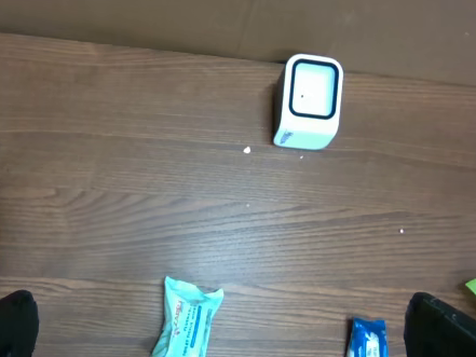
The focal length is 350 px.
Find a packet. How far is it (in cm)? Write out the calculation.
Location: (368, 353)
Endpoints: (348, 349), (386, 349)
Span in the image = 386 - 348 = 38 px
Real span ≈ 5.1 cm
Distance from the camera = focal length × real span / span in the image = 350 × 5.1 / 38 = 47.0 cm
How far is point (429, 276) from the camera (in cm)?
53.7
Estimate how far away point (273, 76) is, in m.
0.60
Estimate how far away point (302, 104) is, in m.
0.51
